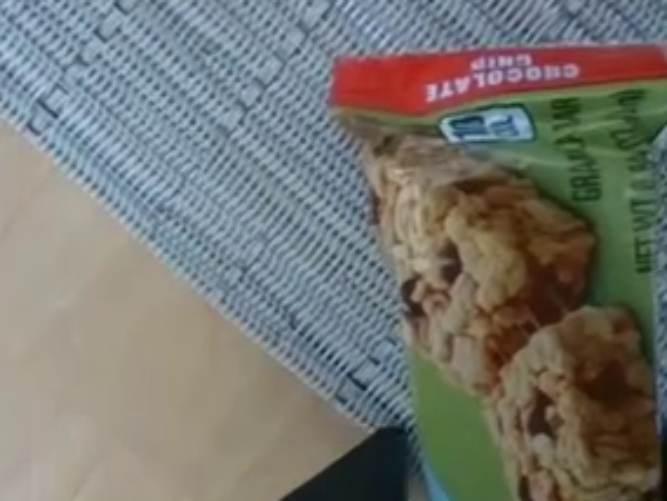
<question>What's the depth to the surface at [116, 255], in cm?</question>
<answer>Somewhere near 10.8 cm.</answer>
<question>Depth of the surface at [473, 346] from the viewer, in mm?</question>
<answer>Its depth is about 88 mm.</answer>
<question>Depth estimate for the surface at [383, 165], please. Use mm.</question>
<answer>About 91 mm from the camera.</answer>
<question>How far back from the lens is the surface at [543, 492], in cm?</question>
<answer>About 8.7 cm from the camera.</answer>
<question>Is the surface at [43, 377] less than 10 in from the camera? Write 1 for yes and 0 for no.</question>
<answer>1</answer>
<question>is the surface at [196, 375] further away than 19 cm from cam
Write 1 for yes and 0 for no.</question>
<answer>0</answer>
